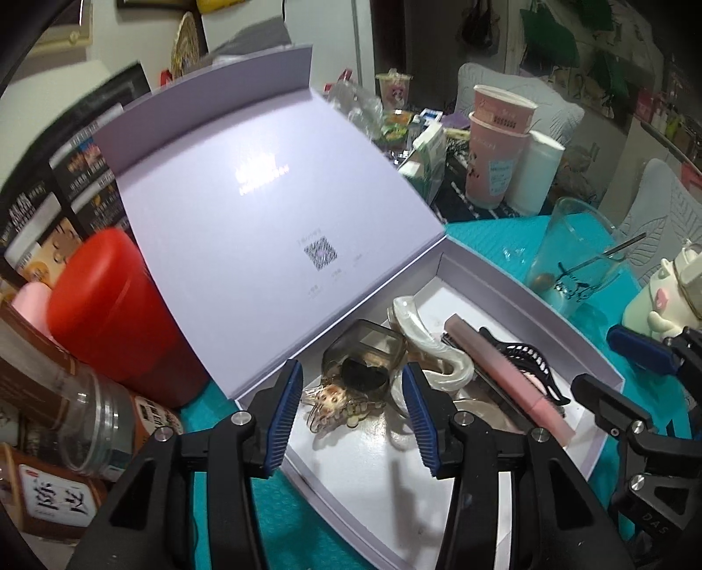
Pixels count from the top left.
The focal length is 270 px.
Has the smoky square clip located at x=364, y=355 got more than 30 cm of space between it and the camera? No.
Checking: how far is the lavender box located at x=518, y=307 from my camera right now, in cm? Around 20 cm.
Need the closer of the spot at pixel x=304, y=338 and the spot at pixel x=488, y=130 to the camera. The spot at pixel x=304, y=338.
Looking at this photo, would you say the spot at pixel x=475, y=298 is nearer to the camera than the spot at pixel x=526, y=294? No.
